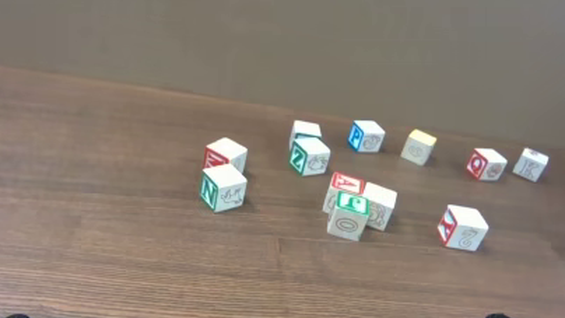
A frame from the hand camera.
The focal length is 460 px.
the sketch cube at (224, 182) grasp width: 0.040 m
